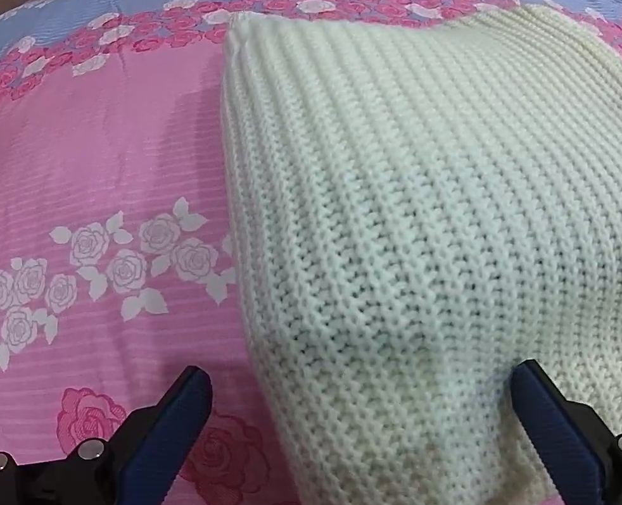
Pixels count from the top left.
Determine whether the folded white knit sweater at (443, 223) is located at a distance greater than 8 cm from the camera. yes
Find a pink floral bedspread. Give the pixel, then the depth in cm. (44, 198), 19 cm
